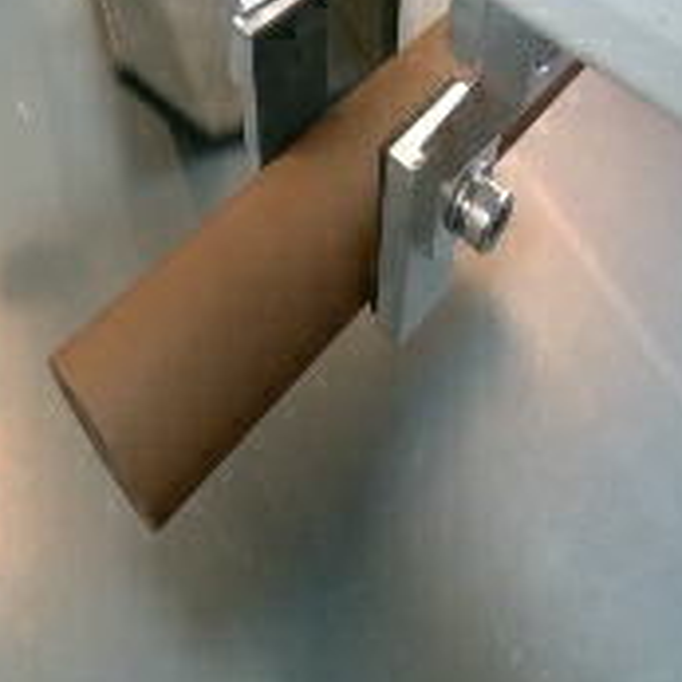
Q1. what depth is point [92, 364] at
In inches, please.
A1. 4.6

Q2. the depth at point [100, 561]? In inches, please.
A2. 6.1

Q3. Report the point-to-point distance between point [656, 427] and point [92, 364]. In inches, please.
A3. 5.8

Q4. How far does the camera sit from point [155, 447]? In inches, please.
A4. 4.5

Q5. From the camera, how far is point [356, 333]? In inches, please.
A5. 7.5

Q6. Let me know the depth of point [25, 163]. In inches, please.
A6. 9.1

Q7. Tell me the distance between the camera and point [1, 136]. In inches, please.
A7. 9.4

